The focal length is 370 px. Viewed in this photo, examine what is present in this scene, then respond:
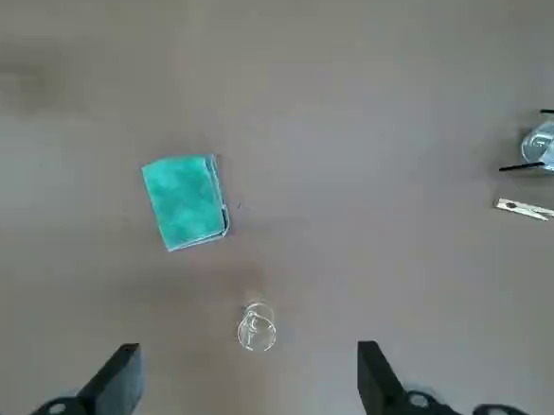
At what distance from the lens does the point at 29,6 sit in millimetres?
594

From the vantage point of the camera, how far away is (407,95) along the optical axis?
24.02 inches

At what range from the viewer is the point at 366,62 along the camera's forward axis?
606 mm

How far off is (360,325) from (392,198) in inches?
8.96

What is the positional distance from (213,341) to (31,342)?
12.72 inches

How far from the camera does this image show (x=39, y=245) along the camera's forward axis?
62.2 centimetres

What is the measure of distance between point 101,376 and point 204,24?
1.902 feet

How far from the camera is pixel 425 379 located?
0.647m

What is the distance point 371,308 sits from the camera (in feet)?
2.085

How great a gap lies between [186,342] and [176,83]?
0.444 m

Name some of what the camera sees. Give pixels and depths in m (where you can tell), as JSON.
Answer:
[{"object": "green cloth", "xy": [186, 201], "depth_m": 0.601}, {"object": "small beaker", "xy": [256, 328]}]

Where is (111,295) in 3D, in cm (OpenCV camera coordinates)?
(-28.8, 15.3, 62.9)

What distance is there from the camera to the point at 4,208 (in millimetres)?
617

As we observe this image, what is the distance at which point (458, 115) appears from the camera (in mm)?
613

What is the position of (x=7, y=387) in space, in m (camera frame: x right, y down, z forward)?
(-0.483, 0.322, 0.640)

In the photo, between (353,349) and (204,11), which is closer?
(204,11)
